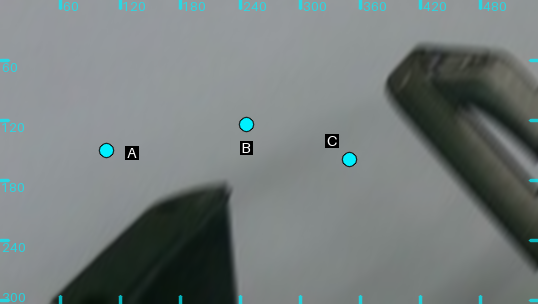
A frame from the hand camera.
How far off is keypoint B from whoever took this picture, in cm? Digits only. 29.4
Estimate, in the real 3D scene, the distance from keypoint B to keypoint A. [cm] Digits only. 5.9
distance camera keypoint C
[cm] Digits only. 28.2
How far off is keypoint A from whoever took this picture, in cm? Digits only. 28.5
